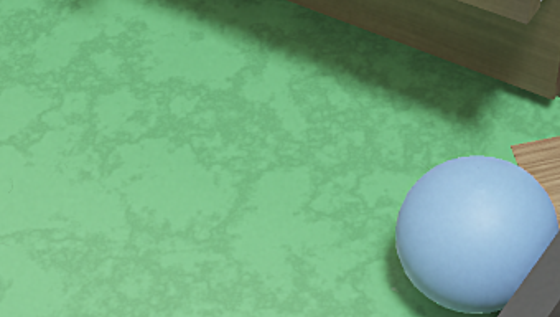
[request] How far from the camera would you say pixel column 550, row 227 is?
[reply] ~56.9 cm
[request] Estimate the true distance between pixel column 529, row 227 and the ball at column 473, row 231.
[reply] ~2.5 cm
[request] Which object, pixel column 549, row 71 or the ball at column 473, row 231, has more distance to the camera?
[reply] Pixel column 549, row 71
[request] How far does pixel column 529, row 227 lie from the point of view of this shot?
[reply] ~55.9 cm
[request] I want the one farther from the camera, pixel column 190, row 50 or pixel column 391, row 284.
[reply] Pixel column 190, row 50
[request] How far does pixel column 290, row 165 lie from the point of view of this shot?
[reply] ~67.1 cm
[request] Work out how far pixel column 509, row 263 is from pixel column 391, row 284.
[reply] ~7.9 cm
[request] camera to pixel column 509, row 263 distance pls
[reply] ~55.6 cm
